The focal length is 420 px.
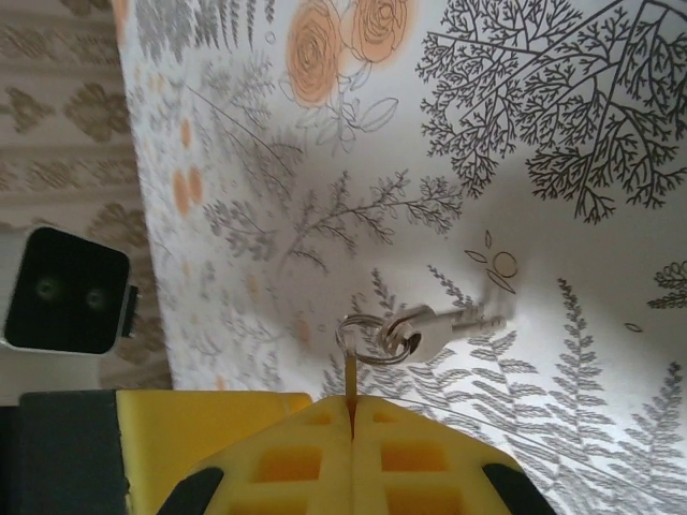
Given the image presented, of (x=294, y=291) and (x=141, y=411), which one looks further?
(x=294, y=291)

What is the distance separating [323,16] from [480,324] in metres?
0.13

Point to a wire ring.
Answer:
(365,338)

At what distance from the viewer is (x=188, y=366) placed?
0.42m

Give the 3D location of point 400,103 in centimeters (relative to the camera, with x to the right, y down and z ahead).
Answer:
(1.8, -5.0, 13.6)

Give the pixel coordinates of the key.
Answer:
(351, 378)

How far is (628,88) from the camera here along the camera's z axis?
3.38 inches

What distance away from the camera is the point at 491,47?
10.8cm

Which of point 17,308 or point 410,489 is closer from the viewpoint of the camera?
point 410,489

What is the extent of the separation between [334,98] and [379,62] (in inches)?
1.09

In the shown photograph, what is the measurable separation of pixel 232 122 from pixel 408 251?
5.94 inches

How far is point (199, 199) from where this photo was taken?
1.023 feet

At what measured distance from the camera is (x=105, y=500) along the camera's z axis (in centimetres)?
8.9

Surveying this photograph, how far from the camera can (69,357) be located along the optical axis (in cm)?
15.2

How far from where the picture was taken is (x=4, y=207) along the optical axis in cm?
45.0

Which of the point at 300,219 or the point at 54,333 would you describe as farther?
the point at 300,219

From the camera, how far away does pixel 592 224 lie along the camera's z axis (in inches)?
3.78

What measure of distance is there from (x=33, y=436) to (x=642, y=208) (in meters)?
0.15

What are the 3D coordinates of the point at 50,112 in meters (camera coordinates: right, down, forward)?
(-0.334, -0.164, 0.467)
